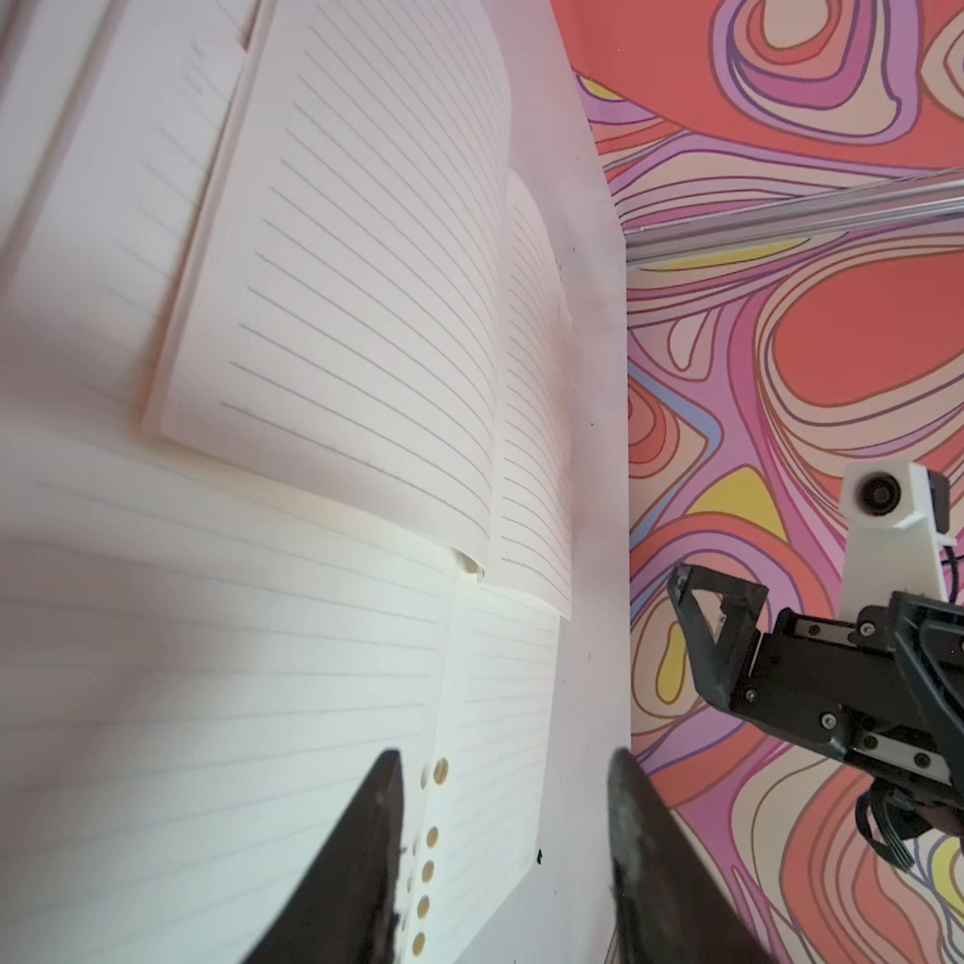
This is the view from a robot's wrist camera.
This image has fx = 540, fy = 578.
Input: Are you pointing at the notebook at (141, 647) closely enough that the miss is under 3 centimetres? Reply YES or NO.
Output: NO
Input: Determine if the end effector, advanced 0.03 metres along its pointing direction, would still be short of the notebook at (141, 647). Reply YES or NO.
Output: NO
